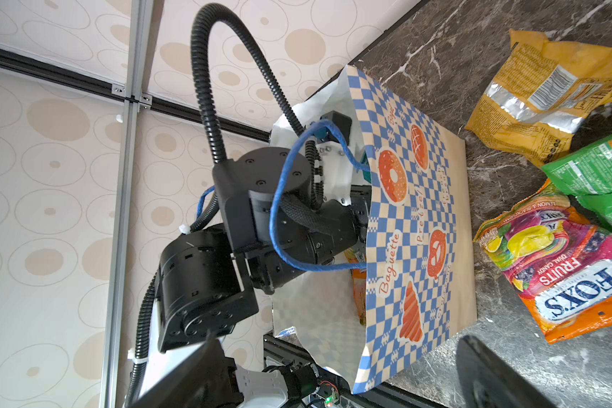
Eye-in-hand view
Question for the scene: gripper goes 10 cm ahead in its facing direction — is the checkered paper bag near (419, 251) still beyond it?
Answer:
Yes.
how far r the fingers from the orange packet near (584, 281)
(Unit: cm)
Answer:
33.3 cm.
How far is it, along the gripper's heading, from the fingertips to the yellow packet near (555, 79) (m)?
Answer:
0.262 m.
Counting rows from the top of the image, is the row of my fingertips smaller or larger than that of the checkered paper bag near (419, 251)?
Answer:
Larger.
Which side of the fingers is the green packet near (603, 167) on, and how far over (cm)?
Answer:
27.3 cm right.
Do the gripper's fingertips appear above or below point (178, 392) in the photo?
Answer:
Above.
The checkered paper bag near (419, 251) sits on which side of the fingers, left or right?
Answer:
Right.
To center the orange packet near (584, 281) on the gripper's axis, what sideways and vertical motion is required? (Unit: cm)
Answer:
28.0 cm right, 10.2 cm down.
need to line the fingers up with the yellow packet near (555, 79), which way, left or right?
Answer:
Right.
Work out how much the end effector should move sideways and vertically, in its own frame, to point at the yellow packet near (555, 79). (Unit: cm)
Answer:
26.2 cm right, 9.1 cm up.
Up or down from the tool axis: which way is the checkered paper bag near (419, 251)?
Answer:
Down.
